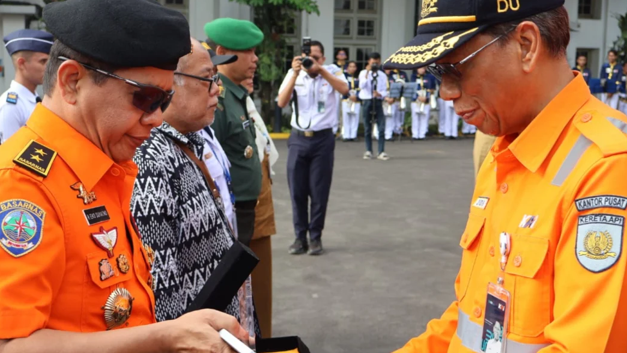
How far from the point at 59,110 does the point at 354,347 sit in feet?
12.1

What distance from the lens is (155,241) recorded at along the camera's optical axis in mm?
2539

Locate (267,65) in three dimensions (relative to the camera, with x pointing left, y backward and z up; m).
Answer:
(1.35, -21.21, 3.26)

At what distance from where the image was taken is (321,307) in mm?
6059

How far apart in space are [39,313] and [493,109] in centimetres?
122

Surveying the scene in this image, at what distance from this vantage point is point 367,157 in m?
16.2

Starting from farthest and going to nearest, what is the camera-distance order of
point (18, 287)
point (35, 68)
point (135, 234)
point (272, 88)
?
point (272, 88) > point (35, 68) > point (135, 234) > point (18, 287)

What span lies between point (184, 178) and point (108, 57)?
1058 mm

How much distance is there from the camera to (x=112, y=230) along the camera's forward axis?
6.25ft

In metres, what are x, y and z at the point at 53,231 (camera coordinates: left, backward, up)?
(0.61, -1.68, -0.13)

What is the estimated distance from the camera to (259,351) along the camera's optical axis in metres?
2.28

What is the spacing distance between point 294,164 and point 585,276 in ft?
21.0

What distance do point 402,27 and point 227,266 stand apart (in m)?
23.1

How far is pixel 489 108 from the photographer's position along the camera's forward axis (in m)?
1.88

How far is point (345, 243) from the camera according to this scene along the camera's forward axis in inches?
326

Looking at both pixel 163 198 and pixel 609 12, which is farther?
pixel 609 12

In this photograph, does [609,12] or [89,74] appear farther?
[609,12]

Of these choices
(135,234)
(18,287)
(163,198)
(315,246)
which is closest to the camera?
(18,287)

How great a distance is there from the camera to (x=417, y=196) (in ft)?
37.1

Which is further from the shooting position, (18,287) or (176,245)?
(176,245)

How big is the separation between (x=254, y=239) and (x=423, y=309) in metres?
1.71

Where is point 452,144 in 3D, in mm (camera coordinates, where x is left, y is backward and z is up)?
(-3818, -19923, 890)

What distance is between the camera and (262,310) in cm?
492
